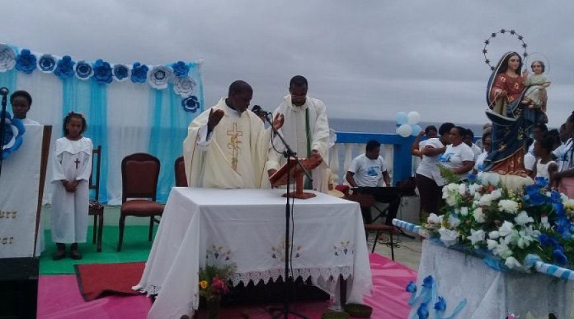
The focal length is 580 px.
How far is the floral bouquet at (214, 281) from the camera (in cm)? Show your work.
Edge pixels: (199, 272), (233, 272)
True size ≈ 26.1 cm
Size in pixels = 233 - 199 = 34 px
Depth = focal length · true size / size in pixels = 580 · 26.1 / 34 = 445.2 cm
